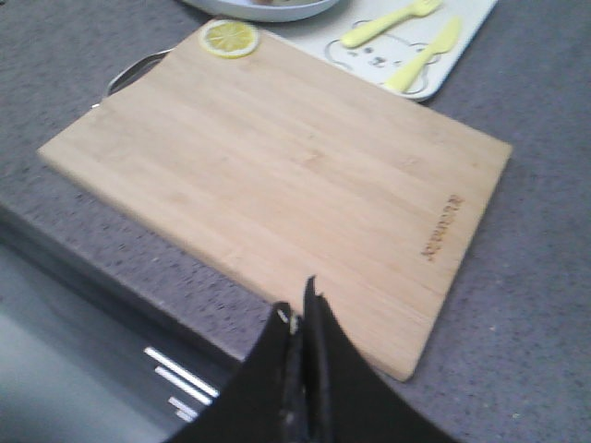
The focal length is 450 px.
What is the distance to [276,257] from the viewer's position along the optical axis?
32.8 cm

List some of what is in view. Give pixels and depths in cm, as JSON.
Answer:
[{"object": "cutting board", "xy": [276, 175], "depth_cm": 37.0}]

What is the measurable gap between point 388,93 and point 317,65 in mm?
76

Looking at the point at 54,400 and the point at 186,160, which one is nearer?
the point at 186,160

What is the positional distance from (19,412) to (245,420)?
3.942 ft

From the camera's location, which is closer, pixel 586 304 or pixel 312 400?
pixel 312 400

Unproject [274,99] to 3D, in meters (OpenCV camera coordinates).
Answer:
(-0.017, -0.103, 0.421)

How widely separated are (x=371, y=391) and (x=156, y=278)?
27.8 cm

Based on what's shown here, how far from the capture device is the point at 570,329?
1.103 feet

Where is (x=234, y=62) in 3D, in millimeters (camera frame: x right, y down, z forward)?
(-57, -145, 445)

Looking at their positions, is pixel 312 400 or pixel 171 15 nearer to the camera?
pixel 312 400

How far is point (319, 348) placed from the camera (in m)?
0.087

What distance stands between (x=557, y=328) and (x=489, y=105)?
9.38 inches

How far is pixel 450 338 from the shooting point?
12.69 inches

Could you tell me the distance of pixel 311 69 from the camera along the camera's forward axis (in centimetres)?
45.0

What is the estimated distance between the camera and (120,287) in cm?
33.3

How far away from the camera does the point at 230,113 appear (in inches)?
15.98

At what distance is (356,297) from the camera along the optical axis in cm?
31.5
